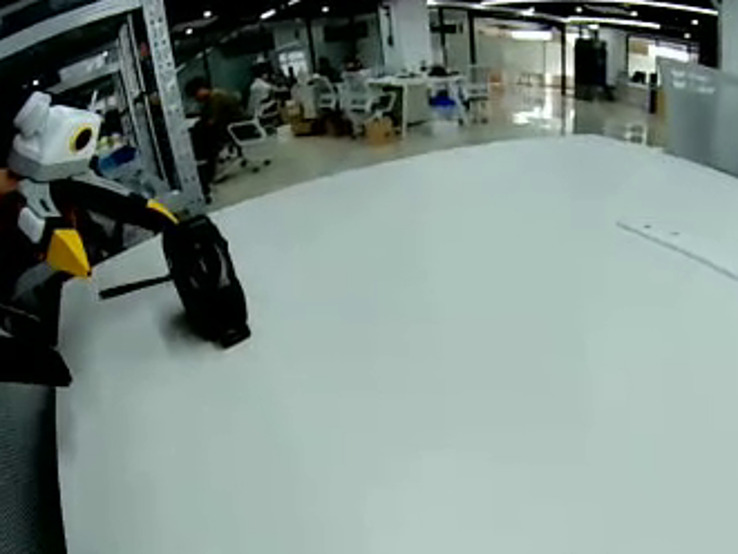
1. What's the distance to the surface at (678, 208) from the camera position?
501 mm
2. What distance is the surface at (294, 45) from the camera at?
5742 mm
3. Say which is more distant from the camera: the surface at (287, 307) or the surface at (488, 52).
the surface at (488, 52)
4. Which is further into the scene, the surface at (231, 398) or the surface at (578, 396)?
the surface at (231, 398)
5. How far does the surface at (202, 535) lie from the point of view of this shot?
191 mm
